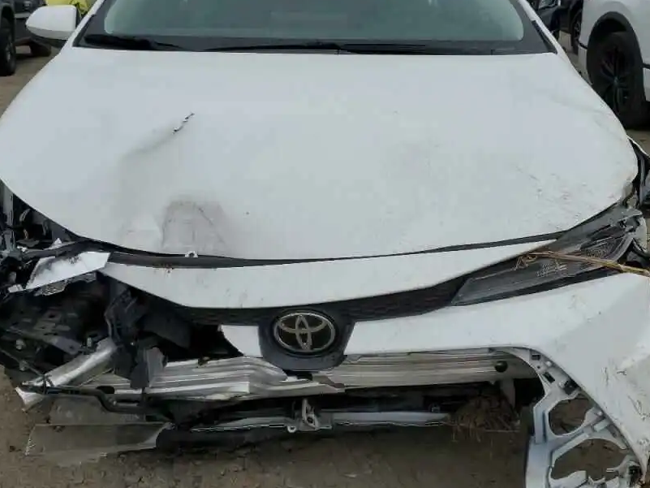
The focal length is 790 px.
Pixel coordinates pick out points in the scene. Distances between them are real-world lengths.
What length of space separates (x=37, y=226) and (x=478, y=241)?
1.11m

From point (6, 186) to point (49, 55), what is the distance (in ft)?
35.7

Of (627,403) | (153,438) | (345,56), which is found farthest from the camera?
(345,56)

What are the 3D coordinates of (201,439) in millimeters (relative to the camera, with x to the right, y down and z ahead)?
(-329, 520, 2124)

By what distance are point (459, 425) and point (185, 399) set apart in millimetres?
710

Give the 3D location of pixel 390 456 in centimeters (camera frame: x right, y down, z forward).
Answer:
(19, 62, 236)

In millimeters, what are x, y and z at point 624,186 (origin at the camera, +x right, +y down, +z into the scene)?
(769, -149, 2048)

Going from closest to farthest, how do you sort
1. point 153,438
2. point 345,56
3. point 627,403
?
1. point 627,403
2. point 153,438
3. point 345,56

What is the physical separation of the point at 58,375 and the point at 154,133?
0.66m

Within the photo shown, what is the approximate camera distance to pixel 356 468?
2315mm

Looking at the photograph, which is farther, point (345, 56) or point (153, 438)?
point (345, 56)

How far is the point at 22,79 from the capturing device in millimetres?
9510

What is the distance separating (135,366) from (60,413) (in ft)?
1.17

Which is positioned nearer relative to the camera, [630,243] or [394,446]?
[630,243]

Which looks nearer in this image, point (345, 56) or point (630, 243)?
point (630, 243)

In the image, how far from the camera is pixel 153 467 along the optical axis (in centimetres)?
233

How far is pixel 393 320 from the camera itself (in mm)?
1762

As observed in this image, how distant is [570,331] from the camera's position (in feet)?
5.73

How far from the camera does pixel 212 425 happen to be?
6.86ft

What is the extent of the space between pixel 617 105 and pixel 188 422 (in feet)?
16.5

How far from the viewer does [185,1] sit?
2.91 m

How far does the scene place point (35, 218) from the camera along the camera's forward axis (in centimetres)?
203

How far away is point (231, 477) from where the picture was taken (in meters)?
2.28
